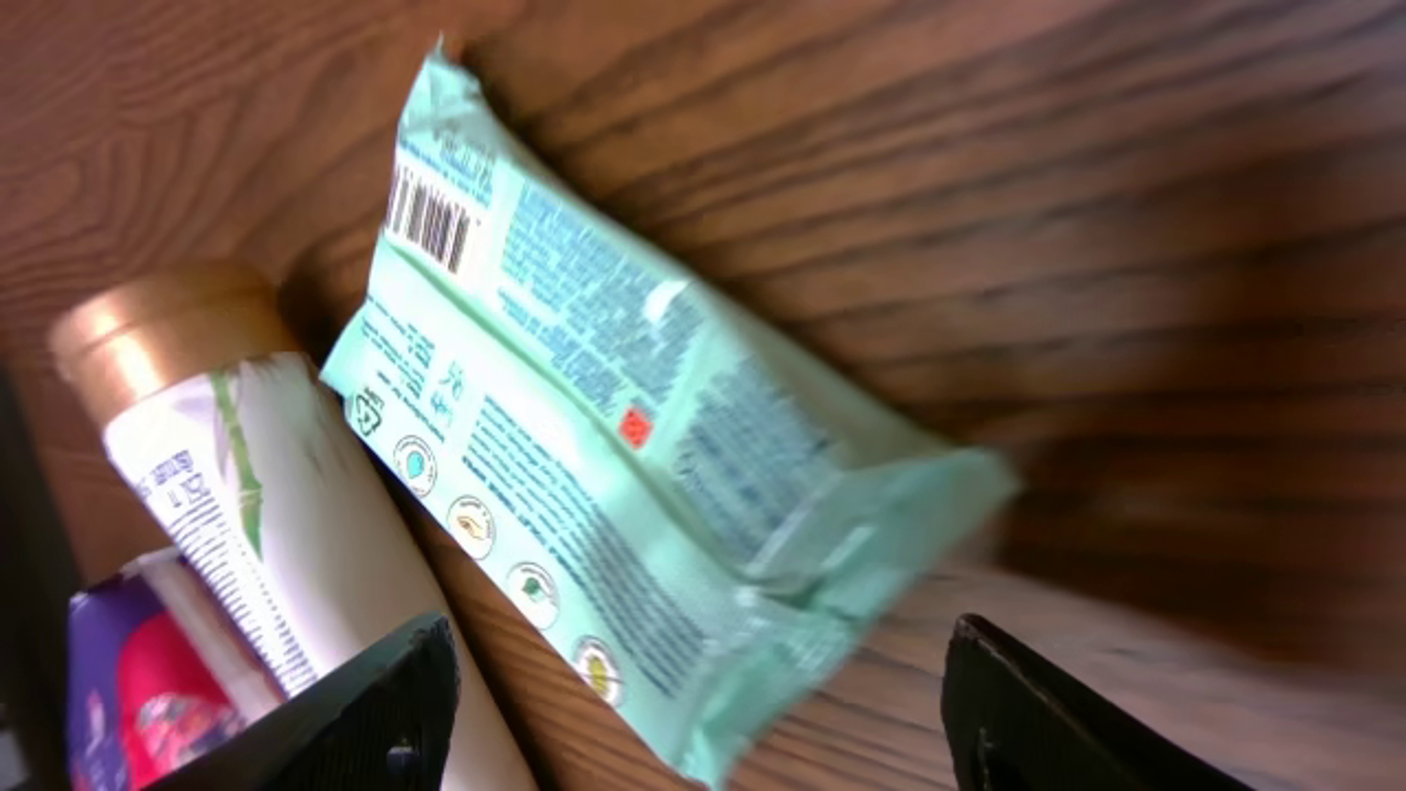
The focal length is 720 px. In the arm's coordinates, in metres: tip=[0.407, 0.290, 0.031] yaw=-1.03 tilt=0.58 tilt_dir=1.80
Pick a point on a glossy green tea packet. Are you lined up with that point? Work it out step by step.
Glossy green tea packet: pixel (699, 506)
Where the gripper would land: (749, 601)
Gap right in the image ≈ -0.009 m
Gap up in the image ≈ 0.014 m
Image right, in the arm's axes = (cos(yaw), sin(yaw)) = (cos(-1.03), sin(-1.03)) = (0.515, -0.857)
Image up, in the arm's axes = (-sin(yaw), cos(yaw)) = (0.857, 0.515)
Move = gap right × image right + gap up × image up = -0.009 × (0.515, -0.857) + 0.014 × (0.857, 0.515) = (0.007, 0.015) m
Goal = tip + move = (0.407, 0.290) + (0.007, 0.015) = (0.414, 0.305) m
Distance to move = √(0.007² + 0.015²) = 0.017 m
Lined up (within 0.02 m)? 0.017 < 0.02, so yes
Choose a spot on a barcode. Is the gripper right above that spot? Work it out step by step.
Barcode: pixel (427, 218)
Where the gripper would land: (749, 601)
Gap right in the image ≈ -0.069 m
Gap up in the image ≈ 0.056 m
Image right, in the arm's axes = (cos(yaw), sin(yaw)) = (cos(-1.03), sin(-1.03)) = (0.515, -0.857)
Image up, in the arm's axes = (-sin(yaw), cos(yaw)) = (0.857, 0.515)
Move = gap right × image right + gap up × image up = -0.069 × (0.515, -0.857) + 0.056 × (0.857, 0.515) = (0.012, 0.088) m
Goal = tip + move = (0.407, 0.290) + (0.012, 0.088) = (0.419, 0.378) m
Distance to move = √(0.012² + 0.088²) = 0.089 m
Lined up (within 0.02 m)? 0.089 ≥ 0.02, so no
